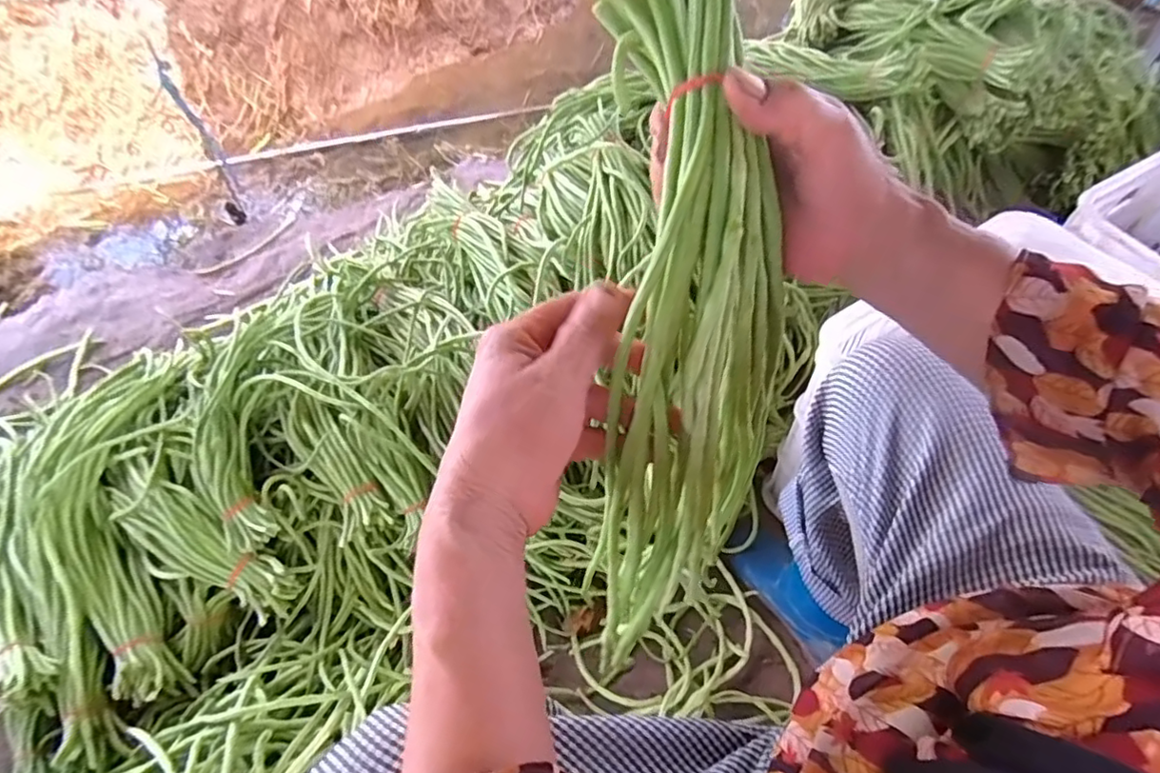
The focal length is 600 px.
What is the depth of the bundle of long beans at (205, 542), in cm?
71.5
